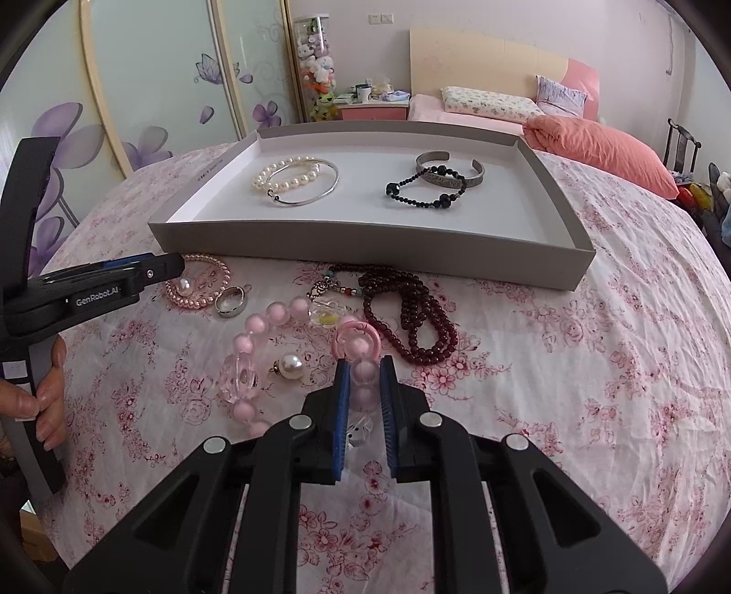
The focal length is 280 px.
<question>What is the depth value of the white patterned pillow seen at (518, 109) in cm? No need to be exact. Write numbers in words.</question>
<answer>one hundred twenty-two centimetres</answer>
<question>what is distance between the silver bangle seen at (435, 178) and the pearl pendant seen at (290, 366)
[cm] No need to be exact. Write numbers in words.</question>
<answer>nineteen centimetres</answer>
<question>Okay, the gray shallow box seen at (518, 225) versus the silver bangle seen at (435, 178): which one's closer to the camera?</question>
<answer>the gray shallow box</answer>
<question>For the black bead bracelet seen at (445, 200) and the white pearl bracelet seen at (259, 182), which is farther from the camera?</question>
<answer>the white pearl bracelet</answer>
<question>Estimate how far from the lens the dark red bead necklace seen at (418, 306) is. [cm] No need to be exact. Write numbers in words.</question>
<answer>fifteen centimetres</answer>
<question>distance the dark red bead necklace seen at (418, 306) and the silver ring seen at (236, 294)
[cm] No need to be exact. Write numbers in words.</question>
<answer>eleven centimetres</answer>
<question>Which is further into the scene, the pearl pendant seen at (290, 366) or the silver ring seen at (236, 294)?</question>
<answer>the silver ring</answer>
